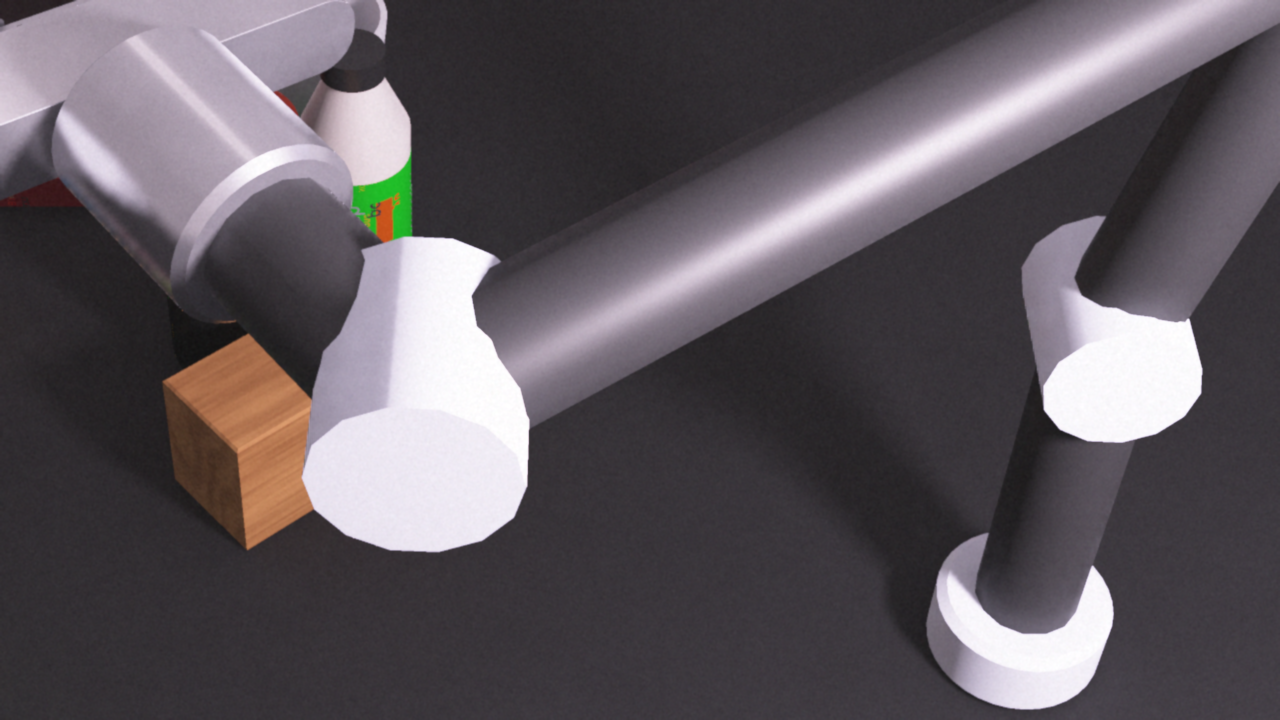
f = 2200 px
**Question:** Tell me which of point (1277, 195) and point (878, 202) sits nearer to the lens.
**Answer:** Point (878, 202).

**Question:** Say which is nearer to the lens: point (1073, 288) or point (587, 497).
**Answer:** Point (1073, 288).

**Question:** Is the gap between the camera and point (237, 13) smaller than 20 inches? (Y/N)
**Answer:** N.

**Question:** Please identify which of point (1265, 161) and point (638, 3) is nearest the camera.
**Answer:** Point (1265, 161).

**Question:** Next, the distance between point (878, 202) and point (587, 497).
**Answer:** 16.5 inches.

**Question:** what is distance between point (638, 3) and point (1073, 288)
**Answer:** 20.4 inches.

